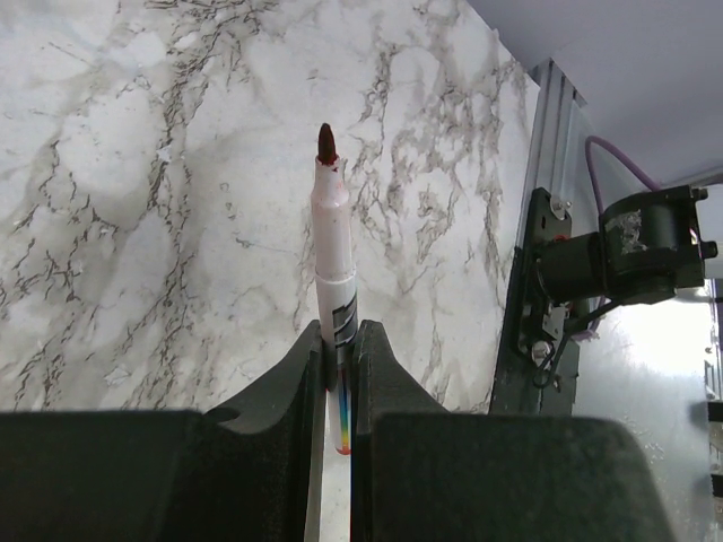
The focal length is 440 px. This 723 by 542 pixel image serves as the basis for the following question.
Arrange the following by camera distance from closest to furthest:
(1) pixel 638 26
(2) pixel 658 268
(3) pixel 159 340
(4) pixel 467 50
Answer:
(3) pixel 159 340, (2) pixel 658 268, (4) pixel 467 50, (1) pixel 638 26

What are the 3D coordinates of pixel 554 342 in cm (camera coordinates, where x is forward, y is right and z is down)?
(43.7, 18.6, 6.5)

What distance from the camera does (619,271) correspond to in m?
0.372

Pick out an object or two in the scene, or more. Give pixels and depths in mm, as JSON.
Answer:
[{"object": "pen", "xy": [331, 226], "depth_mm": 93}]

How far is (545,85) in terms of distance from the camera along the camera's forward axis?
0.571 m

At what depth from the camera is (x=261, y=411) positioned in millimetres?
76

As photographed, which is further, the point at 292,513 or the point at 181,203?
the point at 181,203

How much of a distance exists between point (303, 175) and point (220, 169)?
5.9 centimetres

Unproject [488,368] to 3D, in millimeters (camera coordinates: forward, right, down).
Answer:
(388, 108, 80)

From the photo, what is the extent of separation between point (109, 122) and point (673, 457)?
2.388 ft

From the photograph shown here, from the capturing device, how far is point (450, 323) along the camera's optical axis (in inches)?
14.49

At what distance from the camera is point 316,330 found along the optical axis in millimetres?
131

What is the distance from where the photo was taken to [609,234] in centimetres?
38.5

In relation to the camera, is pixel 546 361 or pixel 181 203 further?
pixel 546 361

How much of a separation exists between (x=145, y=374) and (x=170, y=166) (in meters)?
0.115

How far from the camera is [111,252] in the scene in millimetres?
223

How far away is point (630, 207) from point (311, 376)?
0.366 meters

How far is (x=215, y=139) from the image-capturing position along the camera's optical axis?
271 mm
